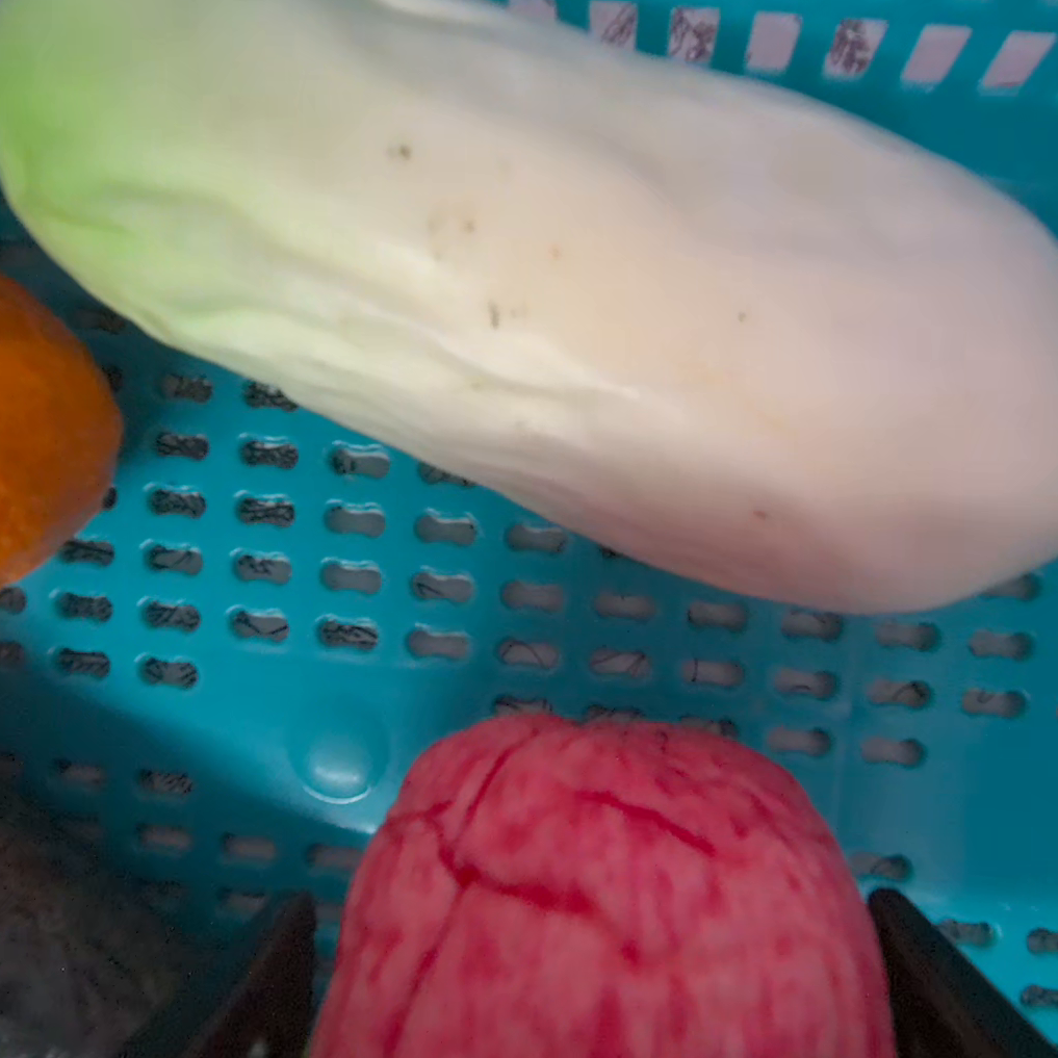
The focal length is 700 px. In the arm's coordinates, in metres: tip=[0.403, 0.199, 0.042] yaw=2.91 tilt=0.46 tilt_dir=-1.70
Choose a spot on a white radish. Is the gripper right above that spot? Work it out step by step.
White radish: pixel (573, 308)
Spot straight below the gripper: (587, 848)
Offset right in the picture ≈ 0.000 m
Offset up in the picture ≈ 0.072 m
Picture right, in the arm's axes = (cos(yaw), sin(yaw)) = (cos(2.91), sin(2.91)) = (-0.973, 0.230)
Picture up, in the arm's axes = (-sin(yaw), cos(yaw)) = (-0.230, -0.973)
Move = offset right · picture right + offset up · picture up = 0.000 · (-0.973, 0.230) + 0.072 · (-0.230, -0.973) = (-0.017, -0.070) m
Target = tip + move = (0.403, 0.199) + (-0.017, -0.070) = (0.386, 0.129) m
Length of the move = √((-0.017)² + (-0.070)²) = 0.072 m
Lined up (within 0.02 m)? 0.072 ≥ 0.02, so no
